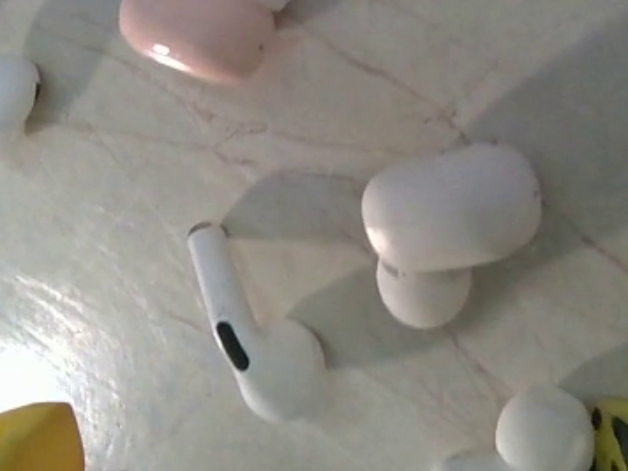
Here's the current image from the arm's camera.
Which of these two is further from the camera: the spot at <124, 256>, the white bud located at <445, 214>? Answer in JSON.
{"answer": "spot at <124, 256>"}

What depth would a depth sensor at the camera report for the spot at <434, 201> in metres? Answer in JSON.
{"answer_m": 0.081}

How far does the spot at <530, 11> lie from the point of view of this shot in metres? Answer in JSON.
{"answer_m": 0.078}

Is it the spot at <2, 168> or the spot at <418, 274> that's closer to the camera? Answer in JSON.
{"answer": "spot at <418, 274>"}

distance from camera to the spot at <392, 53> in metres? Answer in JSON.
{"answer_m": 0.088}

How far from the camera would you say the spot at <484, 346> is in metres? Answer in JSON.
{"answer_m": 0.097}

